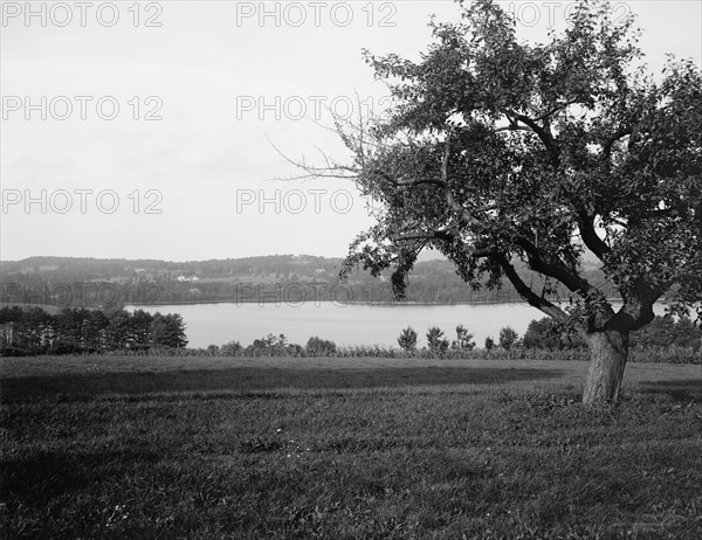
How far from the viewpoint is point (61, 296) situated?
150ft

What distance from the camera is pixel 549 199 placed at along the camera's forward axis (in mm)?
11398

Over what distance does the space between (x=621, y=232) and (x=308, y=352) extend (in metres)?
23.2

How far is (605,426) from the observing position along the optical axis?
10703mm

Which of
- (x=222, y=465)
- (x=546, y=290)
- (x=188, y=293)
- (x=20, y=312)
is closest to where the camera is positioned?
(x=222, y=465)

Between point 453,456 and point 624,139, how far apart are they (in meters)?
8.93

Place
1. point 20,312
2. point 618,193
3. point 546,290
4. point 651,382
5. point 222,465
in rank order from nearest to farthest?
1. point 222,465
2. point 618,193
3. point 546,290
4. point 651,382
5. point 20,312

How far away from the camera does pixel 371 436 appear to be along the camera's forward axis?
910cm

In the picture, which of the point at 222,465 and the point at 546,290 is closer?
the point at 222,465

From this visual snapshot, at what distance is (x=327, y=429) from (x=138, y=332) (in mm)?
35390

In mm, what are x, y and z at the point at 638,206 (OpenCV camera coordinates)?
(5605, -1244, 11703)

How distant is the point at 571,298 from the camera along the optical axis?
12398 mm

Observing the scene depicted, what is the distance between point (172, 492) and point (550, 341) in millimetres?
43117

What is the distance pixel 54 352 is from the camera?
2903 centimetres

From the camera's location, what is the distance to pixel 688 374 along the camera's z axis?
2539cm

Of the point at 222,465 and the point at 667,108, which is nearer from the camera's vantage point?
the point at 222,465

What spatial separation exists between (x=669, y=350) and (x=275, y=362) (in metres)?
24.1

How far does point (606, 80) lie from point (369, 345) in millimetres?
25798

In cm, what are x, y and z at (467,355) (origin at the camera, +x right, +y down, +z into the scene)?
(661, 488, 3406)

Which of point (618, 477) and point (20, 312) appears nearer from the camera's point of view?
point (618, 477)

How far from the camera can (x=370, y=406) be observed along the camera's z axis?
12.2 meters

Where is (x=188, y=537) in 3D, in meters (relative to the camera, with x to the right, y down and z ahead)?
(-1.41, 2.33, 5.23)

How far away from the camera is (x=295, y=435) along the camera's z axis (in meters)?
9.13
